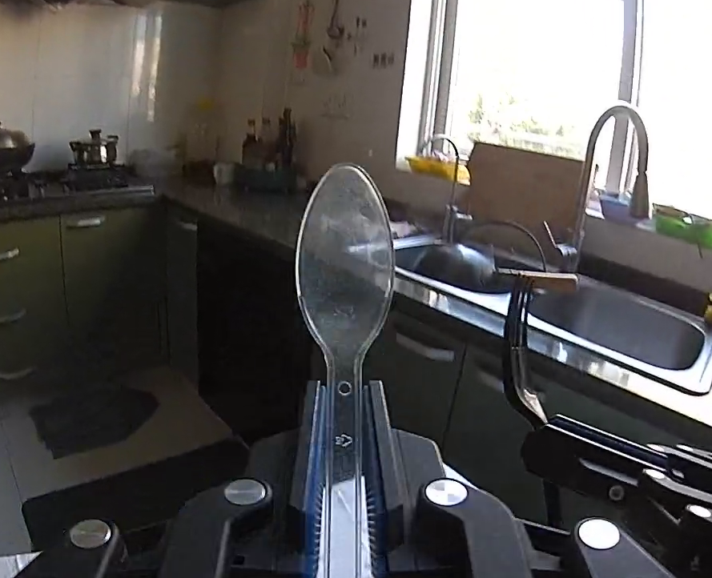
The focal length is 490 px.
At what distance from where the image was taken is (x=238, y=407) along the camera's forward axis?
1.503 meters

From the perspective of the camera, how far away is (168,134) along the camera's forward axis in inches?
83.67

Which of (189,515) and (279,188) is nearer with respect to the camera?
(189,515)

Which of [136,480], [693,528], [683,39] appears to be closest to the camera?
[693,528]

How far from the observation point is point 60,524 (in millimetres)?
1101

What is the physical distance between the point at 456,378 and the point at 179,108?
192.0 centimetres

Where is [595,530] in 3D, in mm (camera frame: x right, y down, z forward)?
(38, 39, 65)

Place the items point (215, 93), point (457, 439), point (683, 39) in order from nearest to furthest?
point (457, 439)
point (683, 39)
point (215, 93)

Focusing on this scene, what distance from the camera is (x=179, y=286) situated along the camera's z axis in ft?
5.477

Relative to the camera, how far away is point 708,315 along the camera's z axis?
853 mm

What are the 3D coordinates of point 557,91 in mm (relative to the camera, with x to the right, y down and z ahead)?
(590, -568, 1267)

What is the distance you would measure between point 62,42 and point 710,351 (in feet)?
7.834

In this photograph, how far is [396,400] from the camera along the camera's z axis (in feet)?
3.148

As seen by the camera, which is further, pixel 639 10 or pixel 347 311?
pixel 639 10

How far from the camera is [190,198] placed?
1584 millimetres

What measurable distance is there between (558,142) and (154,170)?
165.4cm

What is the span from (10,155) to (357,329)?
178.3 centimetres

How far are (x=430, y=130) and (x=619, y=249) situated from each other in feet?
2.558

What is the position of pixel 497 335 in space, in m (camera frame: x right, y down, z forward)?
(0.223, 0.074, 0.752)

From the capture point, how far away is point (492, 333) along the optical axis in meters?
0.763

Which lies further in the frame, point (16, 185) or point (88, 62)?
point (88, 62)

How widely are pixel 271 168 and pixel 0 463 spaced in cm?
145.4

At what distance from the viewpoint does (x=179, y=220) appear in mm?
1575
